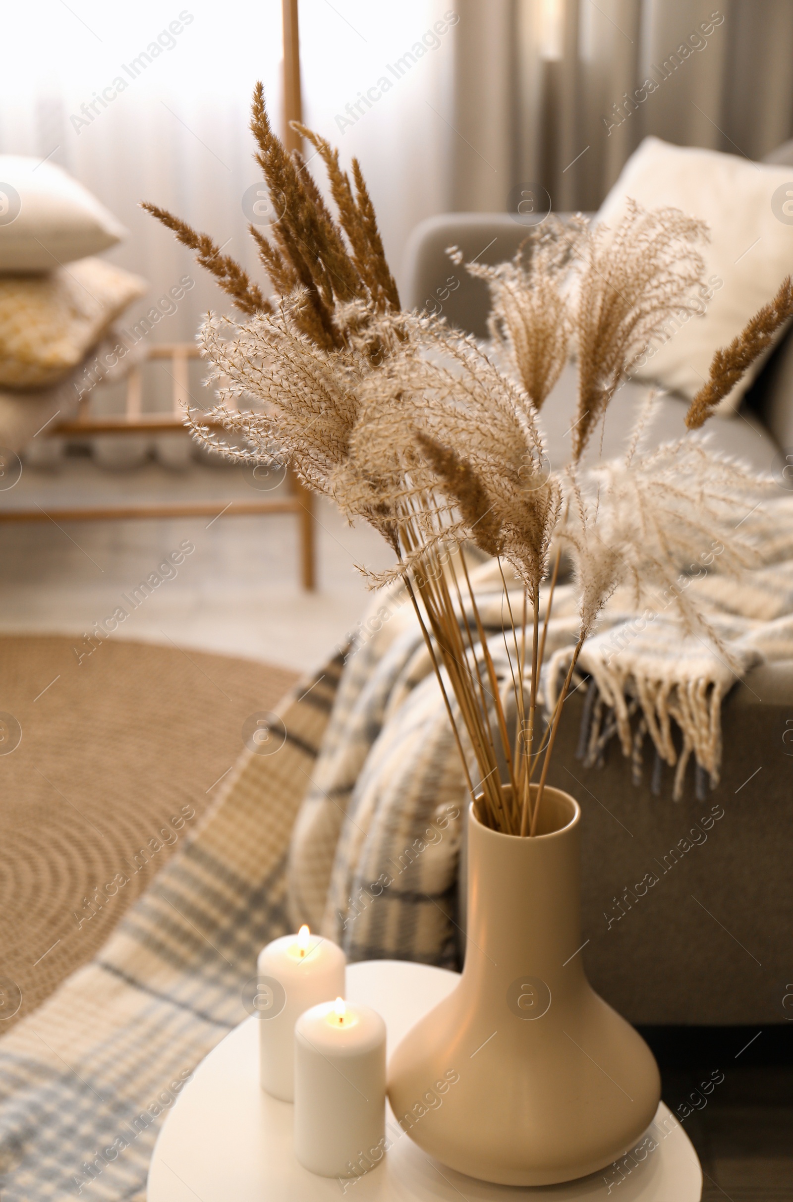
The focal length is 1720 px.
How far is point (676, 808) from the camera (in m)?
1.391
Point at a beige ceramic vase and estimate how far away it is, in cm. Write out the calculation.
Location: (525, 1027)
Opposite edges: (522, 1181), (547, 789)
Size in pixels = √((547 - 522)² + (1181 - 789)²) = 393 px
Real size ≈ 25.6 cm
Depth = focal length · real size / size in pixels = 1720 · 25.6 / 393 = 112.0 cm
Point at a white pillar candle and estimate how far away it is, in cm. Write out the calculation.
Location: (289, 999)
Opposite edges: (267, 1092), (308, 928)
Size in pixels = √((308 - 267)² + (1092 - 928)²) = 169 px
Real size ≈ 12.1 cm
Depth = focal length · real size / size in pixels = 1720 · 12.1 / 169 = 123.1 cm
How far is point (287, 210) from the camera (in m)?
0.981
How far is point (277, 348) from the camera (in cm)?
96.9
